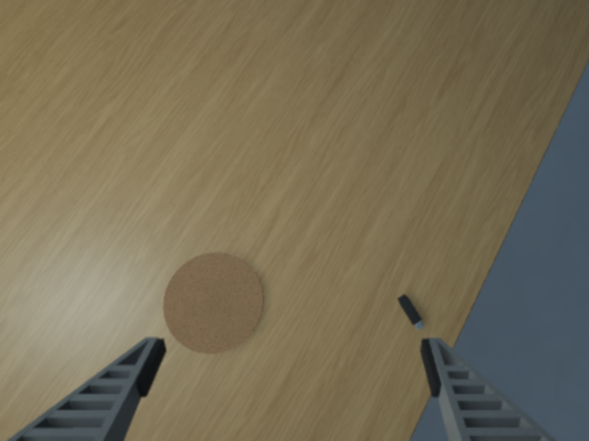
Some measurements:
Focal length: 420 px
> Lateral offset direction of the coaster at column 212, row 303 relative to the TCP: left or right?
Going by the photo, left.
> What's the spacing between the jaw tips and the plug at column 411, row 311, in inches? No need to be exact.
12 inches away.
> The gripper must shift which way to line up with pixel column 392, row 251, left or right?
Right, that's it.
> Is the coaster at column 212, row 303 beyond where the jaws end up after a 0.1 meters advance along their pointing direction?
yes
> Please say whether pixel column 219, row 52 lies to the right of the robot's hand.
no
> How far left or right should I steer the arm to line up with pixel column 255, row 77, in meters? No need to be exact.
Close to 0.07 meters to the left.
